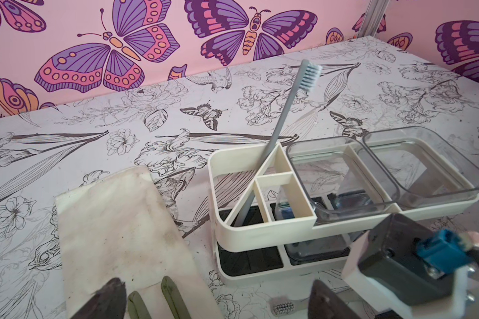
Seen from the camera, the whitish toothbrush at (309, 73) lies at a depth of 0.18 metres.
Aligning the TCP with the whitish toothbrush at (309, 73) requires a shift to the right.
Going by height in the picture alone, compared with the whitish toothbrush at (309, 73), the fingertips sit lower.
